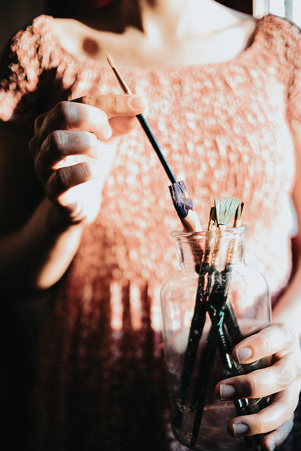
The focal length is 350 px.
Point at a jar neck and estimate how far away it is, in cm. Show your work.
Pixel: (209, 248)
Endpoints: (177, 253), (244, 243)
Span in pixels = √((244 − 177)² + (253 − 243)²) = 68 px
Actual span ≈ 5.0 cm
Distance from the camera = focal length × actual span ÷ span in pixels = 350 × 5.0 ÷ 68 = 25.7 cm
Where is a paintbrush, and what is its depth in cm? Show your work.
Pixel: (215, 319)
Endpoints: (194, 445), (228, 196)
Span in pixels = √((228 − 194)² + (445 − 196)²) = 251 px
Actual span ≈ 17.6 cm
Distance from the camera = focal length × actual span ÷ span in pixels = 350 × 17.6 ÷ 251 = 24.5 cm
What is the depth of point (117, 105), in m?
0.270
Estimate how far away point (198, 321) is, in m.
0.245
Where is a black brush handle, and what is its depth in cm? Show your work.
Pixel: (192, 344)
Endpoints: (177, 427), (206, 263)
Span in pixels = √((206 − 177)² + (427 − 263)²) = 167 px
Actual span ≈ 11.7 cm
Distance from the camera = focal length × actual span ÷ span in pixels = 350 × 11.7 ÷ 167 = 24.5 cm
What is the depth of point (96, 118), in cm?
26.4
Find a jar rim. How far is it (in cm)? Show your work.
Pixel: (205, 232)
Endpoints: (170, 235), (247, 229)
Span in pixels = √((247 − 170)² + (235 − 229)²) = 77 px
Actual span ≈ 5.6 cm
Distance from the camera = focal length × actual span ÷ span in pixels = 350 × 5.6 ÷ 77 = 25.5 cm
